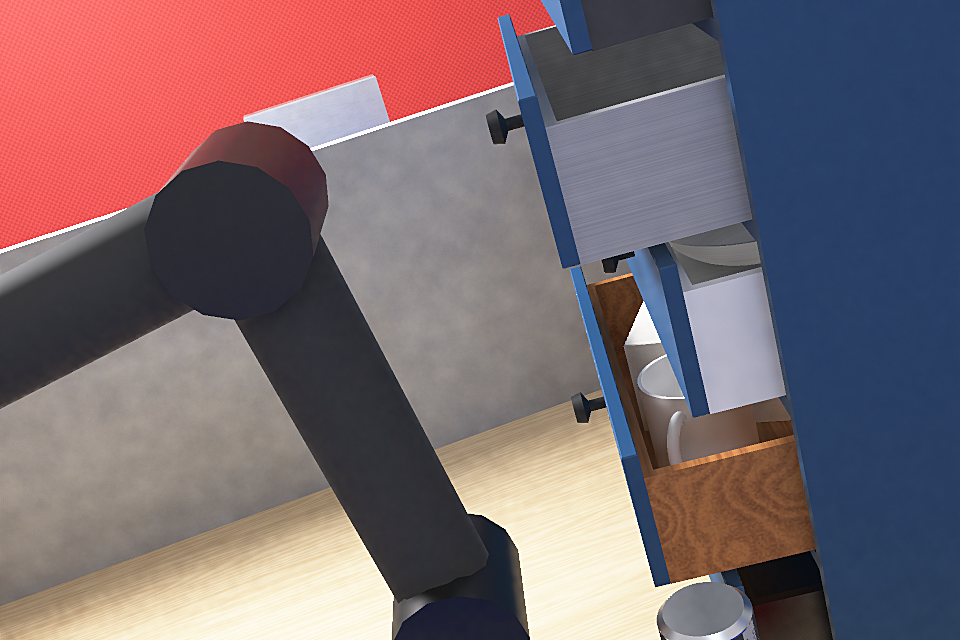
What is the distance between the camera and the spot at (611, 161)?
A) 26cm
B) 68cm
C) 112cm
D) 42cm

B)

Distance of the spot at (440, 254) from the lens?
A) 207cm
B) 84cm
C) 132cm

C)

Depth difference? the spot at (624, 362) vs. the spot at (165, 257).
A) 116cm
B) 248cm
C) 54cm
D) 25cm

C)

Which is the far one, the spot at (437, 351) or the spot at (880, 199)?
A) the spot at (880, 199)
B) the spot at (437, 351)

B)

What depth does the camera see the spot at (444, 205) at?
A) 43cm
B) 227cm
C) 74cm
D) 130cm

D)

